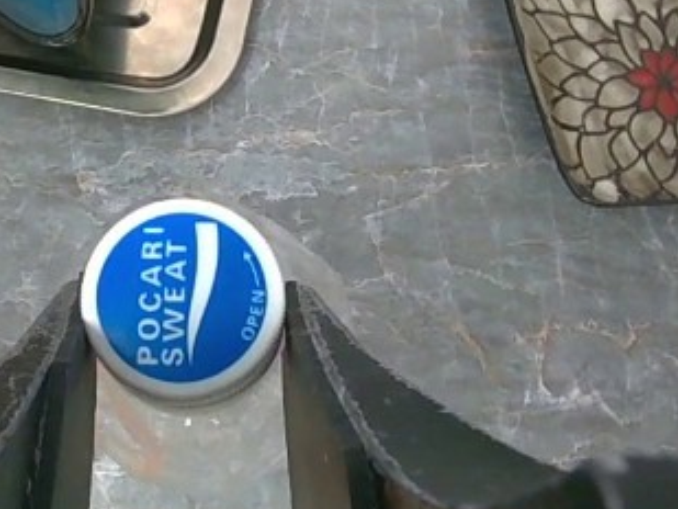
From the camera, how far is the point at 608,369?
34.0 cm

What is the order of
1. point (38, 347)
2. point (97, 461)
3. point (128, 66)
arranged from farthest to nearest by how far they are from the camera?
1. point (128, 66)
2. point (97, 461)
3. point (38, 347)

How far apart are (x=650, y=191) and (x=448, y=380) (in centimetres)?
9.9

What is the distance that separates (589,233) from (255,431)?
0.149 meters

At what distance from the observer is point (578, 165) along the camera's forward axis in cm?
32.5

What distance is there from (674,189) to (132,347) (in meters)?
0.255

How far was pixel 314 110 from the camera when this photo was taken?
350mm

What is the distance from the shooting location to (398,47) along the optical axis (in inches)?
14.03

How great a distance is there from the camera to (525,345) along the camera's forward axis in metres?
0.340

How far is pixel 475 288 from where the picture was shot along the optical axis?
13.47 inches

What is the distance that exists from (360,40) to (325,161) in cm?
5.4

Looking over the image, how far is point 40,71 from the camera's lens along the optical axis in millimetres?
342

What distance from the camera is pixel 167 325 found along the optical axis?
0.125 meters

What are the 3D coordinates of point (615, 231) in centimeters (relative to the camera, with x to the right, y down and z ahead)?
(10.4, -1.0, 34.9)

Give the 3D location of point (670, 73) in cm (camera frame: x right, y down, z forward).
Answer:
(12.7, -7.1, 35.0)

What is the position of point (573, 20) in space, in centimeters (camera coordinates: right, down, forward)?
(9.2, -9.3, 34.9)

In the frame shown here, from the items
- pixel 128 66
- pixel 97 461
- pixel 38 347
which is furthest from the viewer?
pixel 128 66

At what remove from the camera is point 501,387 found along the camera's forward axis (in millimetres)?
337

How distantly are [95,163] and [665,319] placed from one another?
8.98 inches

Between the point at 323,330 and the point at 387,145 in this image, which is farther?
the point at 387,145

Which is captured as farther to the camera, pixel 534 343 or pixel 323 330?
pixel 534 343

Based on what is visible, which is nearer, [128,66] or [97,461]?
[97,461]

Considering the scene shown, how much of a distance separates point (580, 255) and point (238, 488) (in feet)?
0.515
